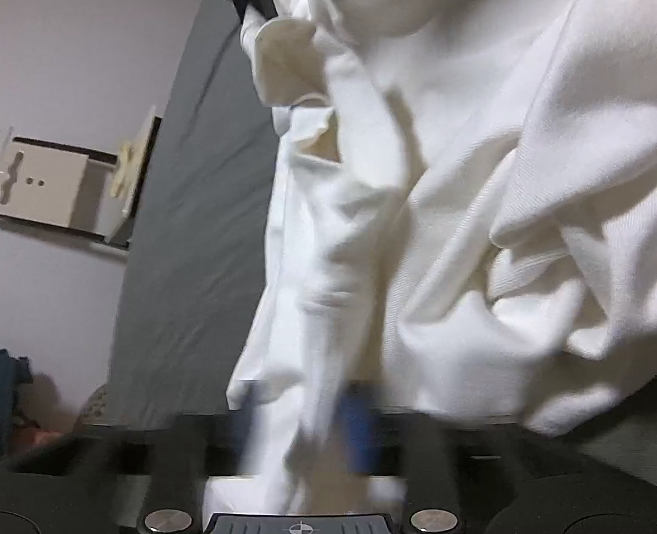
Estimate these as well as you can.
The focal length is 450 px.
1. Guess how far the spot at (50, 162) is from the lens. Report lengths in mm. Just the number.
1536
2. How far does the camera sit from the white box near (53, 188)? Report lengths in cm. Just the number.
153.2
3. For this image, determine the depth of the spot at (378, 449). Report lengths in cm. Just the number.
8.6
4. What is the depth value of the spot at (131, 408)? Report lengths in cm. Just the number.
57.3
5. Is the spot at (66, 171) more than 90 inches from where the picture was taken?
No
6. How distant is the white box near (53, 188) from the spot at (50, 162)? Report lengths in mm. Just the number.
116
